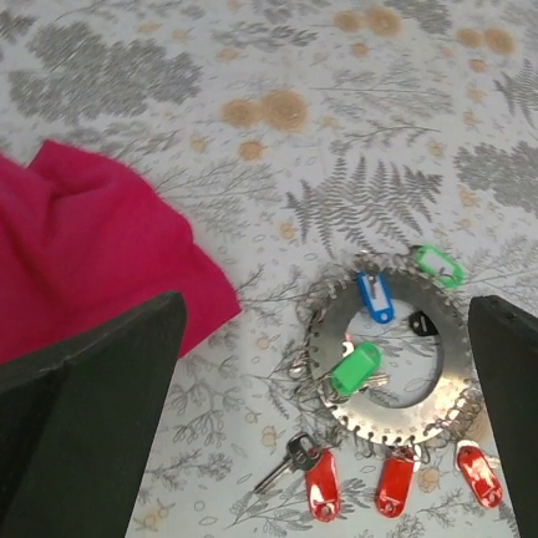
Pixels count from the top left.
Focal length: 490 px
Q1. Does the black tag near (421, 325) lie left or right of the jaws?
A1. The side of the gripper that the black tag near (421, 325) is on is the right.

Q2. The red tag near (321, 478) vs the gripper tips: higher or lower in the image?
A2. In the image, the red tag near (321, 478) appears lower than the gripper tips.

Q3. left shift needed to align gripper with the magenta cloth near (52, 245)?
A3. Yes

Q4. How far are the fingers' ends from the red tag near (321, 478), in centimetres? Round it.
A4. Straight-line range from the fingertips to the red tag near (321, 478): 24 centimetres.

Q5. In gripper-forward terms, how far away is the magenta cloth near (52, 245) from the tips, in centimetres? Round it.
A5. The along-axis distance from the fingertips to the magenta cloth near (52, 245) works out to 11 centimetres.

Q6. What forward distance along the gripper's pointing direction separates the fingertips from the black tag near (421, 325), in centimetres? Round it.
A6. The approach-axis offset between the TCP and the black tag near (421, 325) is 13 centimetres.

